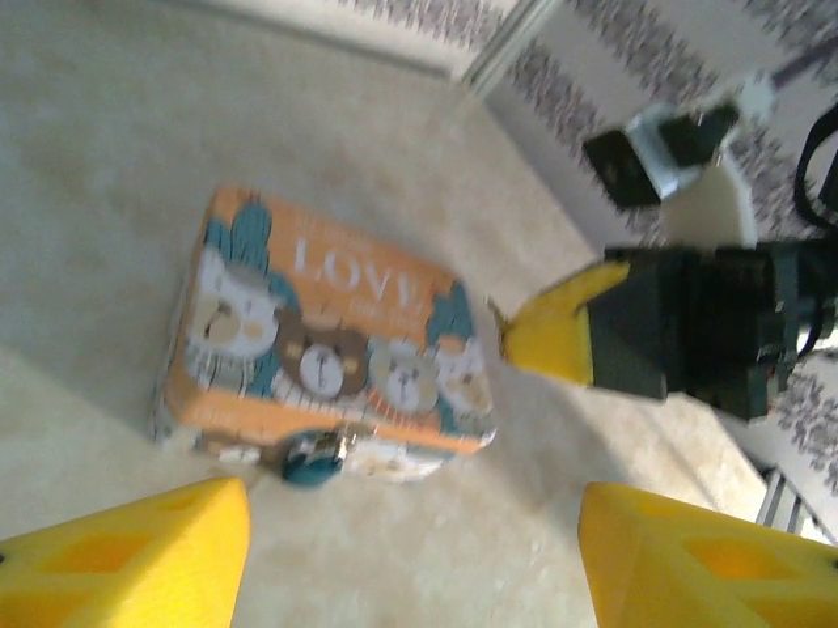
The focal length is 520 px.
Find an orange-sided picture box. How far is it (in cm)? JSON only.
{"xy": [321, 340], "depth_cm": 25.7}
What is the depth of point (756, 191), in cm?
64.5
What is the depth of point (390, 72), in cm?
67.5
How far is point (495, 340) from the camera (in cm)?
47.3
